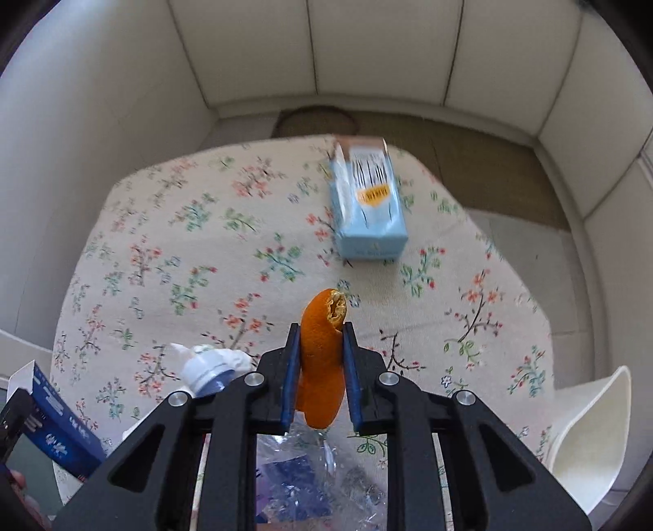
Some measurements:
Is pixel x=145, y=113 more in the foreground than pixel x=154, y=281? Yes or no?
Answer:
No.
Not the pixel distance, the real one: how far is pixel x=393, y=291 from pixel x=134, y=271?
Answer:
About 10.3 in.
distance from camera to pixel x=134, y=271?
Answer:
About 8.6 in.
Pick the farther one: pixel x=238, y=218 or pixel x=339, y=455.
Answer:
Pixel x=238, y=218.
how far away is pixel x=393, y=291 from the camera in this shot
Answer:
About 7.8 in.
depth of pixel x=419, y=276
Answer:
About 8.0 in.
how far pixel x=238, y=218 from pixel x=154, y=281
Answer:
About 4.3 in.
